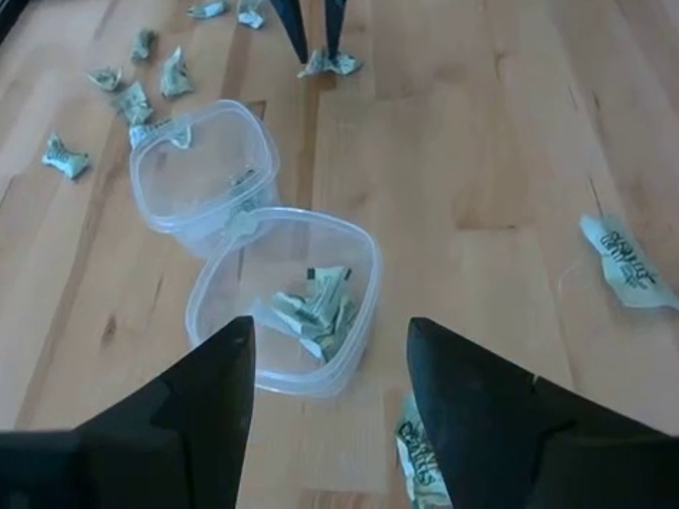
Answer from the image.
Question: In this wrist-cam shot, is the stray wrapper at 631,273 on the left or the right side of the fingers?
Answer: Right!

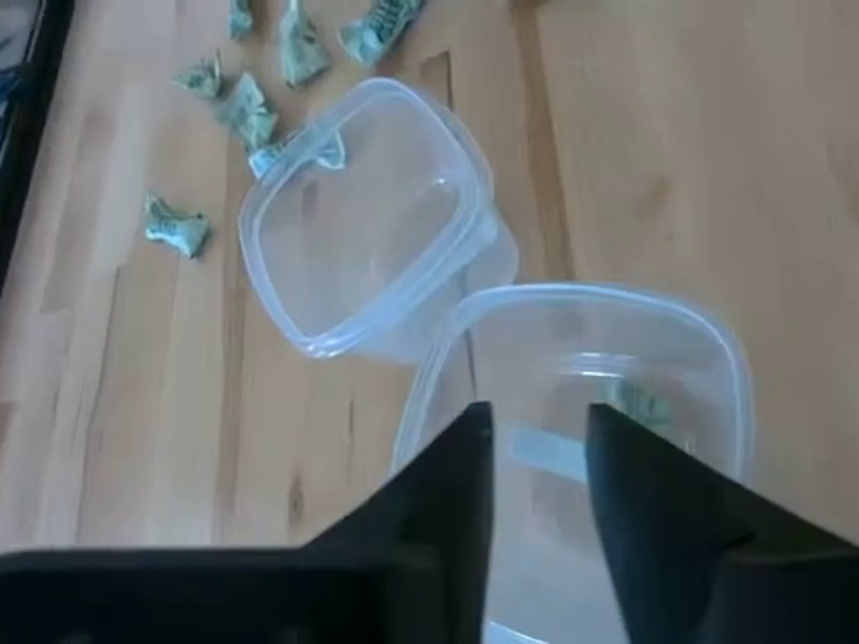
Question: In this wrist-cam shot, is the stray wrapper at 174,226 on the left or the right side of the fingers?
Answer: Left!

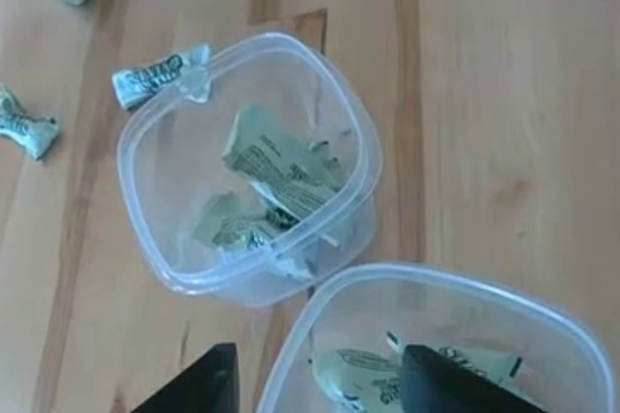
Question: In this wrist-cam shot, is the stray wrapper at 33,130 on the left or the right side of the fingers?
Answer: Left!

